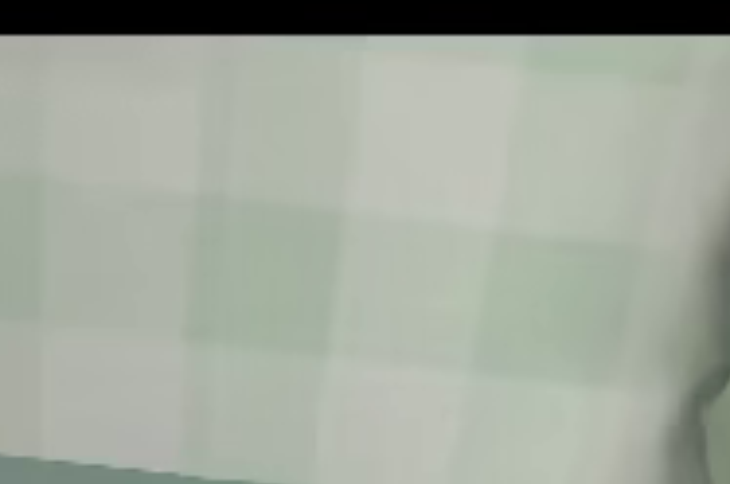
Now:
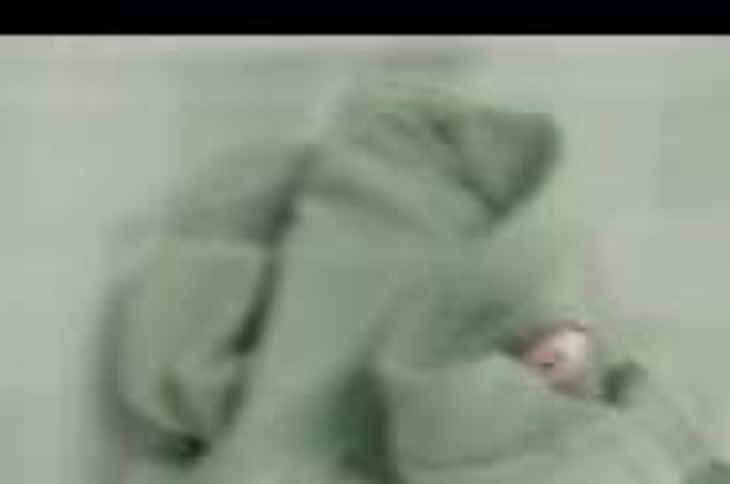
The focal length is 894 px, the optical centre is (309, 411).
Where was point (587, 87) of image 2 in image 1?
out of view
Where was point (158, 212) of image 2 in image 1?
out of view
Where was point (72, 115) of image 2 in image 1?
out of view
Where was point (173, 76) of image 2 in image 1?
out of view
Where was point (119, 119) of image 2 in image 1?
out of view
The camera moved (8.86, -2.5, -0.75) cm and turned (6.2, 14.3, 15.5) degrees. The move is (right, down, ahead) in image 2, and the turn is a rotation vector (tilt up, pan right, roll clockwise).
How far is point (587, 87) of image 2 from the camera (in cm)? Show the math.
In image 1: out of view, so can't triangulate
Estimated depth: about 30.9 cm
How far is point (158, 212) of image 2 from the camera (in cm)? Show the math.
In image 1: out of view, so can't triangulate
Estimated depth: about 27.6 cm
